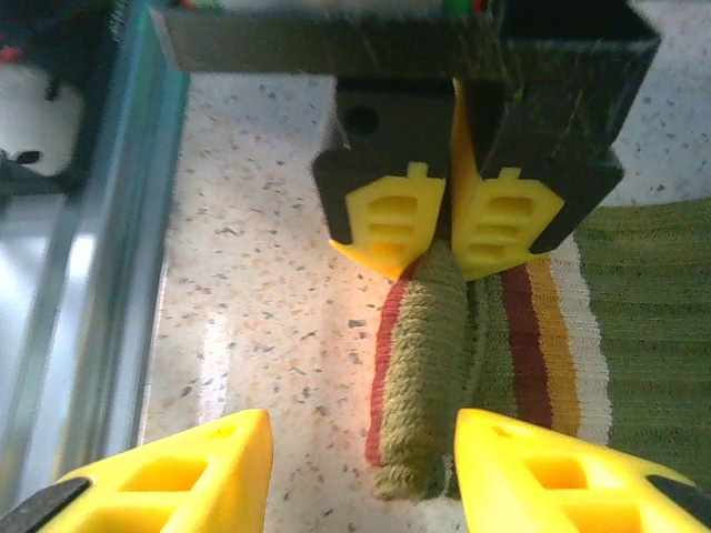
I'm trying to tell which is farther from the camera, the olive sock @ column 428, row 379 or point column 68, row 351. Point column 68, row 351
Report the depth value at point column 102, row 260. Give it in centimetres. Approx. 15.7 centimetres
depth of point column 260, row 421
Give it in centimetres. Approx. 8.3 centimetres
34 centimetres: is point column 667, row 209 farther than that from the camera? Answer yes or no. No
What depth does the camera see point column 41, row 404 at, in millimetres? Approx. 139 millimetres
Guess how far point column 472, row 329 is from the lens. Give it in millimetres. Approx. 134 millimetres
